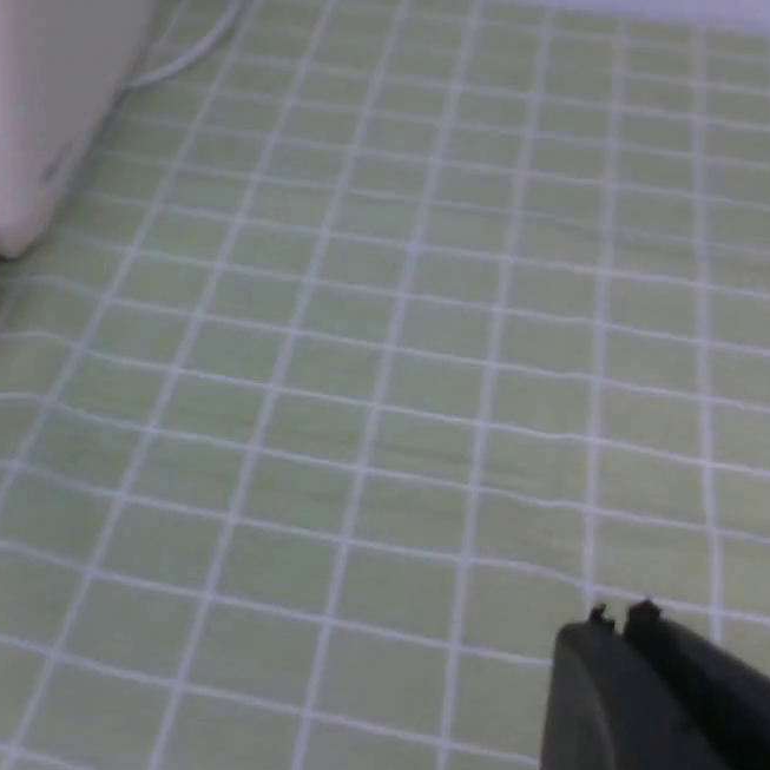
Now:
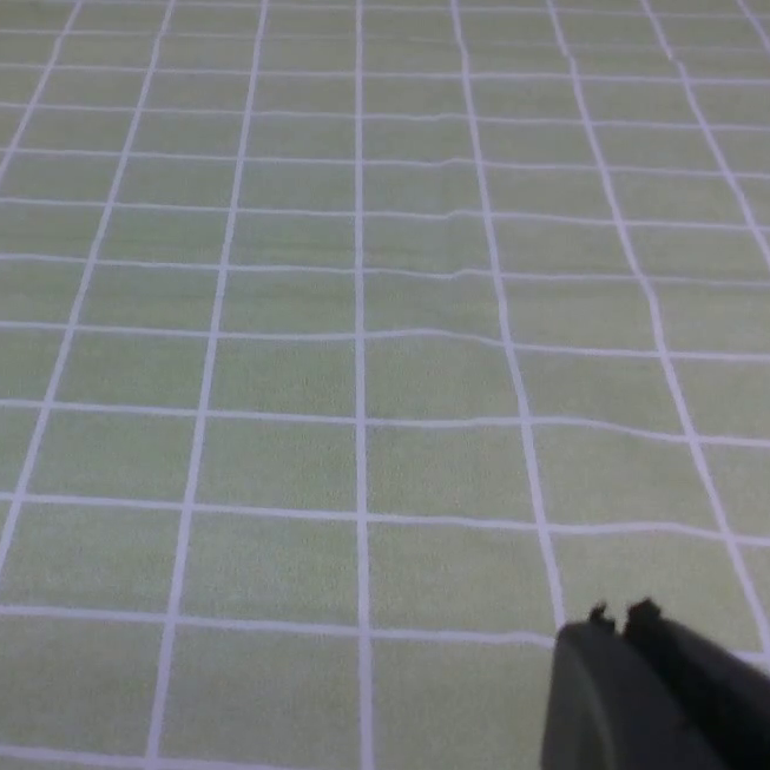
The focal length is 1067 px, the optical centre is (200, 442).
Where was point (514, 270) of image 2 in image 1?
[606, 506]
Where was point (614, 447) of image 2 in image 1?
hidden
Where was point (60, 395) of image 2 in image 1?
[218, 588]
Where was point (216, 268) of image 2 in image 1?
[355, 469]
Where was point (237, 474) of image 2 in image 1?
[350, 688]
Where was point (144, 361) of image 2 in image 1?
[287, 562]
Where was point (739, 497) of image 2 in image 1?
hidden
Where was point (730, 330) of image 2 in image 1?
out of view
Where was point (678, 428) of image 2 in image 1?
hidden
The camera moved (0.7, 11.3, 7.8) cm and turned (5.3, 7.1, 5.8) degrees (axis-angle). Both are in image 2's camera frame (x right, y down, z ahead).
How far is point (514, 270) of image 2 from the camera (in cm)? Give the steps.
Same point in image 1: (606, 506)
Lens distortion: small
Without the rotation = (606, 506) rotated by (-5.3, -7.1, -5.8) degrees = (473, 568)
Disparity in y = 568 - 270 = 298 px
Pixels from centre = 568 - 442 = 126 px
Depth = (focal length * move down - pixels from centre * move ahead) / disparity = (1067 * 11.3 - 126 * 7.8) / 298 = (12057.1 - 982.8) / 298 = 11074.3 / 298 = 37.2 cm
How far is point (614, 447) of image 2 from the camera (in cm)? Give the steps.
Same point in image 1: hidden, so can't triangulate
Depth ~ 30.8 cm
